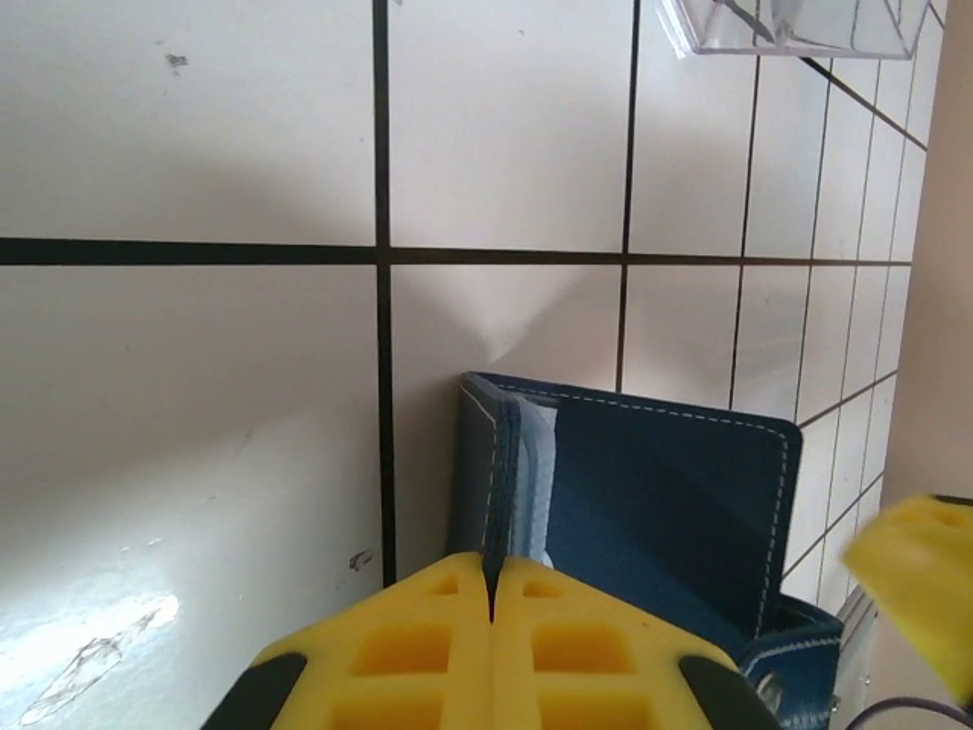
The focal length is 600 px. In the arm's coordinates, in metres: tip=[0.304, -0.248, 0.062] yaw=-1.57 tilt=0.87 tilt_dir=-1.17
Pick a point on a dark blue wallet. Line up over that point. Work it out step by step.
Dark blue wallet: at (654, 501)
Where the gripper would land: (312, 502)
Error right in the picture ≈ 0.064 m
Error up in the picture ≈ -0.006 m
Picture right, in the arm's axes = (cos(yaw), sin(yaw)) = (cos(-1.57), sin(-1.57)) = (0.001, -1.000)
Picture up, in the arm's axes = (-sin(yaw), cos(yaw)) = (1.000, 0.001)
Move = error right × picture right + error up × picture up = 0.064 × (0.001, -1.000) + (-0.006) × (1.000, 0.001) = (-0.006, -0.064) m
Target = tip + move = (0.304, -0.248) + (-0.006, -0.064) = (0.298, -0.312) m
Distance to move = √((-0.006)² + (-0.064)²) = 0.064 m
Lined up before the move (within 0.02 m)? 0.064 ≥ 0.02, so no
